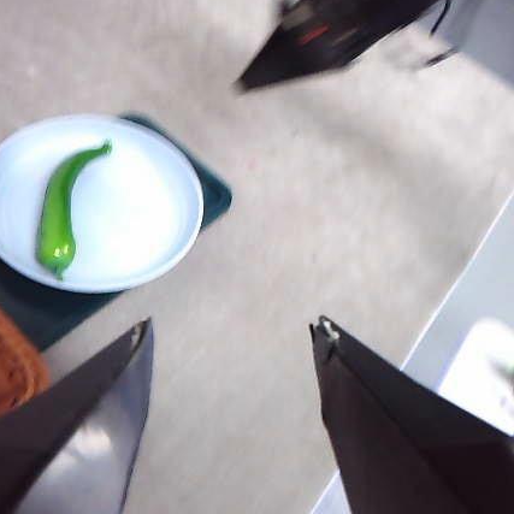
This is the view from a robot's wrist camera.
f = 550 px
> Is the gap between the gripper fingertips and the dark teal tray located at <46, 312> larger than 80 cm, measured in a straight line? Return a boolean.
false
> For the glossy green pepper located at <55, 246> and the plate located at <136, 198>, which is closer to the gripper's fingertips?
the glossy green pepper
